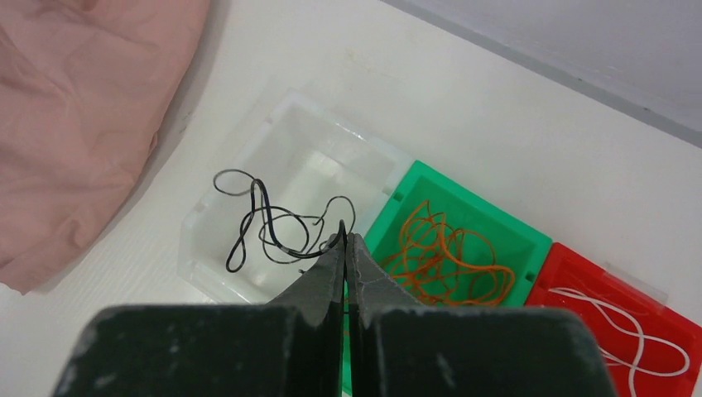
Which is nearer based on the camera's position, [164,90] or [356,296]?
[356,296]

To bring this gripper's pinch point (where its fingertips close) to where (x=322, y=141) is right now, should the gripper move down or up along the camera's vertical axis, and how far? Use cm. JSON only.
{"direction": "up", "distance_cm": 7.1}

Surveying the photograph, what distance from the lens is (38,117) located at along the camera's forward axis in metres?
0.359

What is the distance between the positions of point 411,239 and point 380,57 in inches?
8.58

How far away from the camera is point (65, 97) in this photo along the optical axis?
0.337m

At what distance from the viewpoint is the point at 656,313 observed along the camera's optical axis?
0.253 m

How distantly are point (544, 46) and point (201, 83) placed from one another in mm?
383

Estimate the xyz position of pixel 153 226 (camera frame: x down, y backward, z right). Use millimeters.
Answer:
(26, -343, -188)

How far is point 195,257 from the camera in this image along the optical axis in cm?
29.4

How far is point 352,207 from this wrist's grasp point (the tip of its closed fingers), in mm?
200

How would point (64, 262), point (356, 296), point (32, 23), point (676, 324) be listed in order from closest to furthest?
point (356, 296) < point (676, 324) < point (64, 262) < point (32, 23)

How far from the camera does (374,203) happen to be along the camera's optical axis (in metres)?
0.274

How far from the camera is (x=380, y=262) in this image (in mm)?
294

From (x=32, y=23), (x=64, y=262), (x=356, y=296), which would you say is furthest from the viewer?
(x=32, y=23)

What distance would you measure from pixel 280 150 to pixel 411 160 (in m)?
0.120

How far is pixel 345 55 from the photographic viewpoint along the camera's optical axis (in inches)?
15.84

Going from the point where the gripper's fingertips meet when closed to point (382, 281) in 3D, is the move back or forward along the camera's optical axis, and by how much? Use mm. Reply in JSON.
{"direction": "back", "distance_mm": 57}

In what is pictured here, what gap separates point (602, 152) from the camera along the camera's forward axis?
37.2 cm

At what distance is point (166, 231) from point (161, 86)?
141 millimetres

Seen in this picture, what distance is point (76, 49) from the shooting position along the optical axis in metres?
0.345

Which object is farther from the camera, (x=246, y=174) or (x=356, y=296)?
(x=246, y=174)

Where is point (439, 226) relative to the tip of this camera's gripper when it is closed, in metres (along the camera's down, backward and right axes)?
(0.006, -0.159, 0.079)

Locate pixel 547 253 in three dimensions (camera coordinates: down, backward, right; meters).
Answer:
(0.040, -0.263, 0.147)

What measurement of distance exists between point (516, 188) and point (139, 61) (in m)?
0.404

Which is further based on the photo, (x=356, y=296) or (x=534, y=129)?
(x=534, y=129)

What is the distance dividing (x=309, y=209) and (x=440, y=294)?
0.145 metres

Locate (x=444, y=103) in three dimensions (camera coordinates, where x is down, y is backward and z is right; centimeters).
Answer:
(-10.4, -38.6, 10.3)
